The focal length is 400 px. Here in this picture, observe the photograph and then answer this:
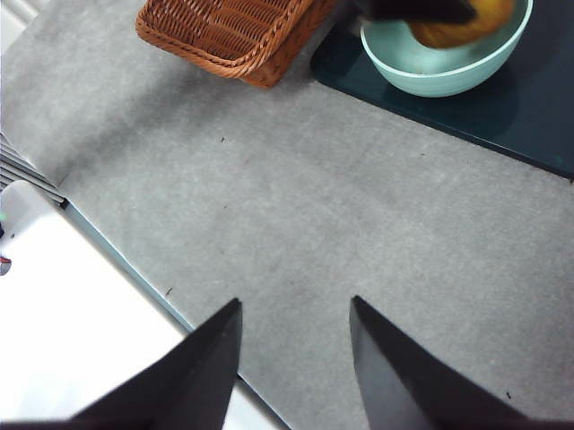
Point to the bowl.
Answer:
(439, 67)

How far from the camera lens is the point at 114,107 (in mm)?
493

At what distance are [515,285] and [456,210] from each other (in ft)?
0.212

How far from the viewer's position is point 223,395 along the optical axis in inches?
4.01

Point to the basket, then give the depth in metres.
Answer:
[229, 30], 0.455 metres

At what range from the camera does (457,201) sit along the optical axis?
11.95 inches

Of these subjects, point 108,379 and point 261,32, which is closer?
point 108,379

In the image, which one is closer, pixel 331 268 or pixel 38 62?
pixel 331 268

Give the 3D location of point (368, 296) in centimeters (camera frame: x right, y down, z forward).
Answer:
(5.5, 6.1, 30.0)

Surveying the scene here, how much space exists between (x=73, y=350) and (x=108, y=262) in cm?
8.5

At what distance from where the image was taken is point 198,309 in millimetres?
346

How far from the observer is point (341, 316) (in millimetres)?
301

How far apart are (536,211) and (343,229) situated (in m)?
0.136

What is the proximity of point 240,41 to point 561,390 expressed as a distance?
16.39 inches

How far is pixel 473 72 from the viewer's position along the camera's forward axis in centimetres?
28.2

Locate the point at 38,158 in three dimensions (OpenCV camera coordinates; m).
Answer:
(-0.321, -0.070, 0.509)

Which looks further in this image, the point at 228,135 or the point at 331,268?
the point at 228,135

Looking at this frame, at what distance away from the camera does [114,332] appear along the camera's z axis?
36.4 cm

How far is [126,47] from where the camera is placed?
531mm
